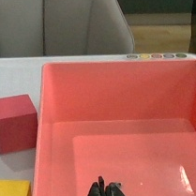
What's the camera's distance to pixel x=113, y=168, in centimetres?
51.6 centimetres
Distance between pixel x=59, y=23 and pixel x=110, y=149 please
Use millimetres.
580 millimetres
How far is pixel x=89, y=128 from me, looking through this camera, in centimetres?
59.7 centimetres
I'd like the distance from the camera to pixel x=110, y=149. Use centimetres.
55.1 centimetres
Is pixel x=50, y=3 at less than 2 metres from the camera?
yes
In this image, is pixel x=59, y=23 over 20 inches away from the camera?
yes
